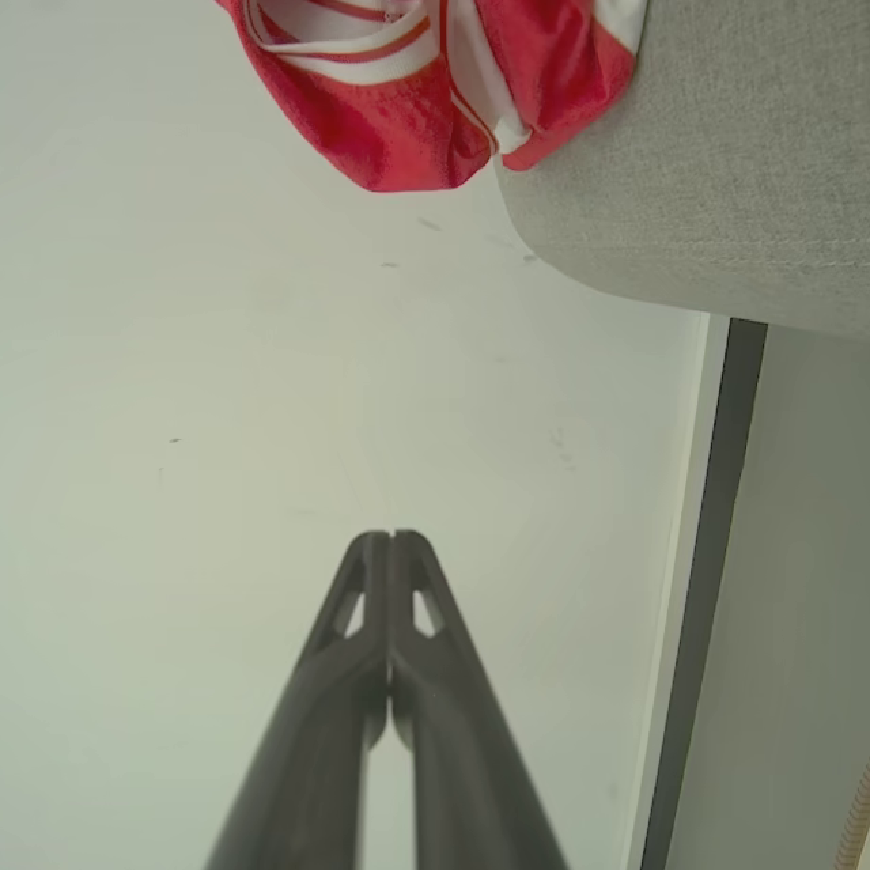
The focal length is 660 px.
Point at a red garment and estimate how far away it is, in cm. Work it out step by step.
Location: (424, 82)
Edge pixels: (271, 91), (621, 91)
Apparent size = 621 - 271 = 350 px
Real size ~ 12.3 cm
Depth = focal length * real size / apparent size = 660 * 12.3 / 350 = 23.2 cm
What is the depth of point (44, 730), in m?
0.74
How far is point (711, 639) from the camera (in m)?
0.82
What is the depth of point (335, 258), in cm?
57.4
